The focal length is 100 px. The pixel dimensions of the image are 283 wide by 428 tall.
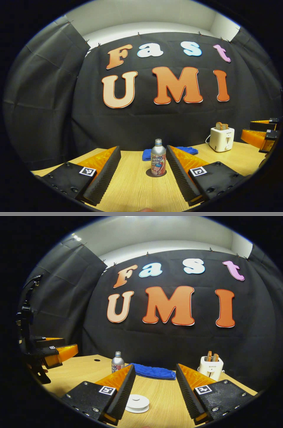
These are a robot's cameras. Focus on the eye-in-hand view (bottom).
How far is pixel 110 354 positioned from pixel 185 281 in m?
0.940

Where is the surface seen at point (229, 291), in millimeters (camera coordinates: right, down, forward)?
(584, -249, 394)

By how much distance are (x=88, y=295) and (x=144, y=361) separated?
1.064 meters

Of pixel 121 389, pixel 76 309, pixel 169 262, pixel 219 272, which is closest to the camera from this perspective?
pixel 121 389

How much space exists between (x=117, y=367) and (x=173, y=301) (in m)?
0.557

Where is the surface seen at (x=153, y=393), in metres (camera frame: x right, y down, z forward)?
(0.037, 0.359, 0.296)

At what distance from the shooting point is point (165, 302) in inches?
24.86

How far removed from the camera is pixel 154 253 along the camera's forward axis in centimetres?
83.3

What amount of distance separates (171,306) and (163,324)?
0.498 feet

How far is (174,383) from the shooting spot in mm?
388

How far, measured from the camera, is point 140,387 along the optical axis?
1.162 ft

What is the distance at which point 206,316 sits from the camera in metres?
0.486

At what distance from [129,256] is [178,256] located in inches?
29.81

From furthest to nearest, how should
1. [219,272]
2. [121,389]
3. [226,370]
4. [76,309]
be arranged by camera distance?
[76,309], [219,272], [226,370], [121,389]

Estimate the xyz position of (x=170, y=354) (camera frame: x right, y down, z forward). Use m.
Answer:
(0.191, 0.256, 0.585)

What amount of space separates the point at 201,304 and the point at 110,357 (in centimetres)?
87.8

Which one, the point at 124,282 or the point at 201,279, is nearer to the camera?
the point at 201,279

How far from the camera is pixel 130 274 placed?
35.06 inches

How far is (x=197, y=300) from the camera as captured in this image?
1.705 feet

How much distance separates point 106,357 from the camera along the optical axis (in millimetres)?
813

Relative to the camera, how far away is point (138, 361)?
681 millimetres

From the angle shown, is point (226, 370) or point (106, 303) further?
point (106, 303)

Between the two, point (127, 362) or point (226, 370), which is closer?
point (226, 370)
